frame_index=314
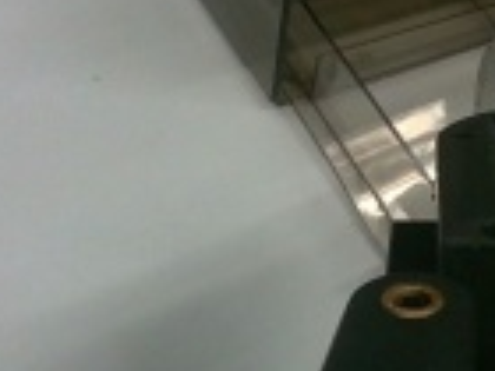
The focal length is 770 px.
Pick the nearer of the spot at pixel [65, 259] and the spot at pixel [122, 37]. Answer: the spot at pixel [65, 259]
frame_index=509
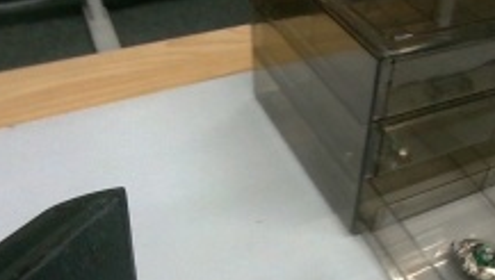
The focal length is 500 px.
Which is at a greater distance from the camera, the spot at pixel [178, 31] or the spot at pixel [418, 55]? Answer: the spot at pixel [178, 31]
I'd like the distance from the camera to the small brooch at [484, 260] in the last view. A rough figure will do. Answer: 22 cm
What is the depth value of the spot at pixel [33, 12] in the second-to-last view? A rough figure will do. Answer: 24 cm
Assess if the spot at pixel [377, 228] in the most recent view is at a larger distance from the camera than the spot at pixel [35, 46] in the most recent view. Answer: nope
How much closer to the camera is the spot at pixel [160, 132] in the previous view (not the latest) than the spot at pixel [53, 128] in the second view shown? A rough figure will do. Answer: 11 cm
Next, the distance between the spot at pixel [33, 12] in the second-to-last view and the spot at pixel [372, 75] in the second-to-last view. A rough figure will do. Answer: 10 cm
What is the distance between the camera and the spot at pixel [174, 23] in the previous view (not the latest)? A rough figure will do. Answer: 24 cm
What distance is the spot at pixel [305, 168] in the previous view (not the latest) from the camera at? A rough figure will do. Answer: 21 cm
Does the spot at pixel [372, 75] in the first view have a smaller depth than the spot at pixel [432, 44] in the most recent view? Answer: nope
